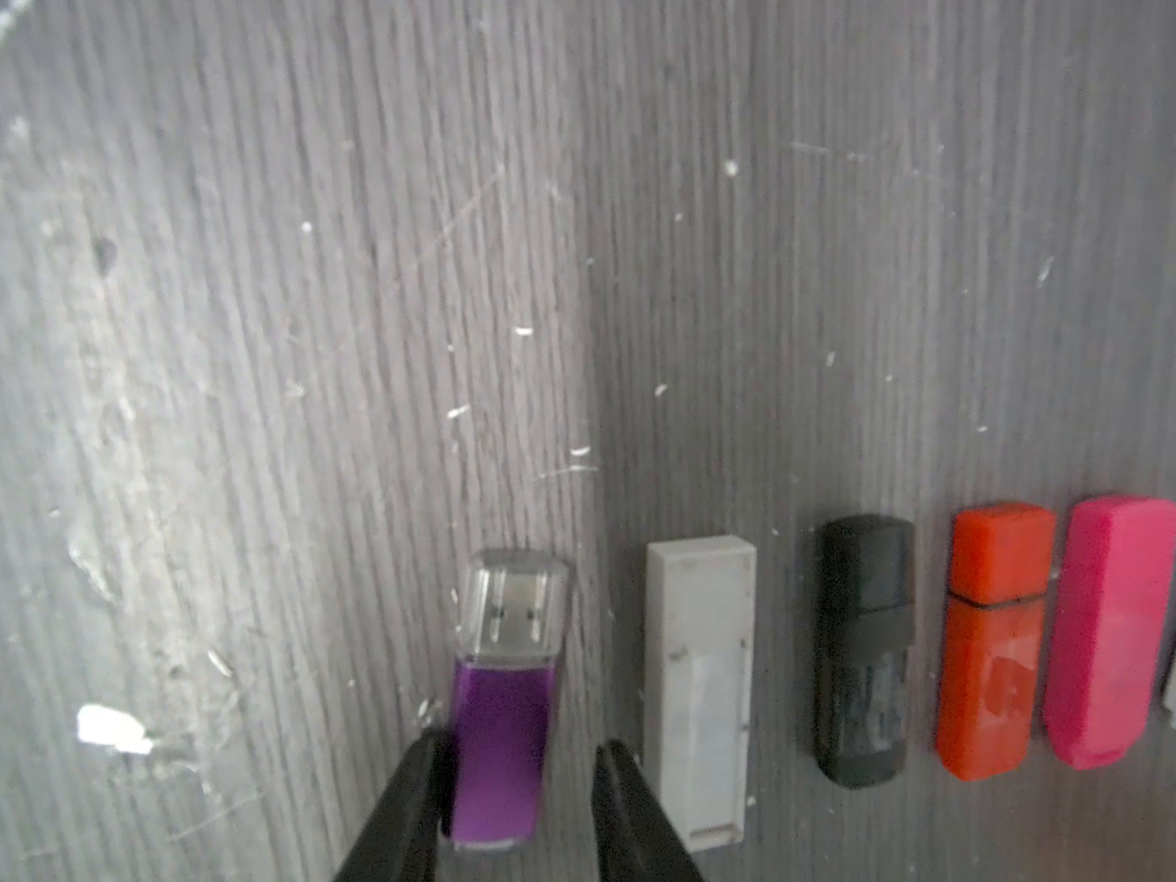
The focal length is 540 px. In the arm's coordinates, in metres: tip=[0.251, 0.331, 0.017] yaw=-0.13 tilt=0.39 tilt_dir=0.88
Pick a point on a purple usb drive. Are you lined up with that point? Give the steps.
Purple usb drive: at (504, 715)
Where the gripper would land: (531, 766)
Gap right in the image ≈ -0.006 m
Gap up in the image ≈ 0.011 m
Image right, in the arm's axes = (cos(yaw), sin(yaw)) = (cos(-0.13), sin(-0.13)) = (0.992, -0.130)
Image up, in the arm's axes = (-sin(yaw), cos(yaw)) = (0.130, 0.992)
Move = gap right * image right + gap up * image up = -0.006 * (0.992, -0.130) + 0.011 * (0.130, 0.992) = (-0.005, 0.012) m
Goal = tip + move = (0.251, 0.331) + (-0.005, 0.012) = (0.246, 0.343) m
Distance to move = sqrt((-0.005)^2 + 0.012^2) = 0.013 m
Lined up (within 0.02 m)? 0.013 < 0.02, so yes
